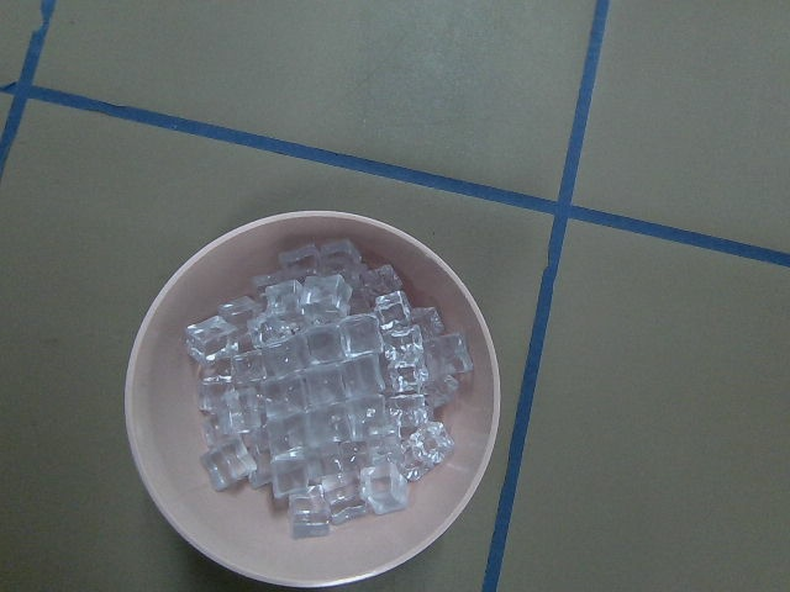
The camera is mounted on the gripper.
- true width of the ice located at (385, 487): 28 millimetres.
